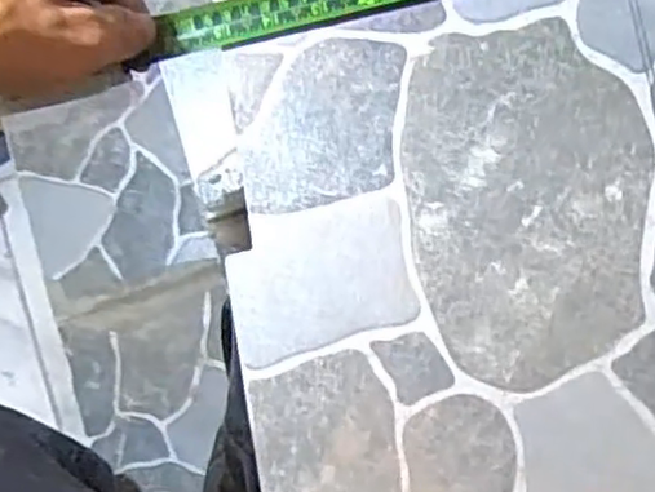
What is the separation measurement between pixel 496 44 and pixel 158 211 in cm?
48.3

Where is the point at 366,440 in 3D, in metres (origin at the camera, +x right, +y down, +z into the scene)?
(0.019, 0.091, 0.402)

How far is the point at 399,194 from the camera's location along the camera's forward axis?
0.410 m

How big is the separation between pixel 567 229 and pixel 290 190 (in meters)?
0.135

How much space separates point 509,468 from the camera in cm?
38.5

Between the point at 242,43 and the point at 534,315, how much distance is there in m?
0.198

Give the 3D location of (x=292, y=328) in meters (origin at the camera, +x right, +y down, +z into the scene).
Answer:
(-0.016, 0.040, 0.416)

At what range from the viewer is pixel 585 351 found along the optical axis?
0.383m

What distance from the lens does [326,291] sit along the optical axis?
0.414 meters

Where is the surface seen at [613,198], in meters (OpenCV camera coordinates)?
(0.133, -0.022, 0.386)

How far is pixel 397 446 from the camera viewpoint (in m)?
0.399

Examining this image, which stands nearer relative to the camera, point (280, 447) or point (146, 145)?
point (280, 447)

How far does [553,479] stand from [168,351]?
0.487m

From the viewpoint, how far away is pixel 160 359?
801 millimetres

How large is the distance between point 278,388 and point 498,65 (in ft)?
0.612

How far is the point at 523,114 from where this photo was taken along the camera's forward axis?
399 millimetres

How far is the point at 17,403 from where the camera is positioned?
109.9cm

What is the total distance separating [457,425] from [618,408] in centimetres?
7.4

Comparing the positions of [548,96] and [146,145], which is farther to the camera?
[146,145]

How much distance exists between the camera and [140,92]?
0.834 m
